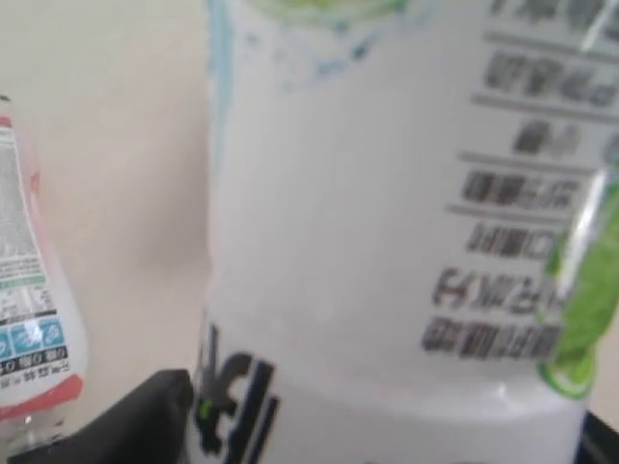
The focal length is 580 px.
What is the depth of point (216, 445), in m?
0.07
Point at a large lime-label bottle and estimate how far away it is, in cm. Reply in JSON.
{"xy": [402, 274], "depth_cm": 5.9}
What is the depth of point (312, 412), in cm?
6.4
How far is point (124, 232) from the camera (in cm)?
36.5
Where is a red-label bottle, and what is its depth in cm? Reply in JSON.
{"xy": [16, 287], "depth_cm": 29.2}
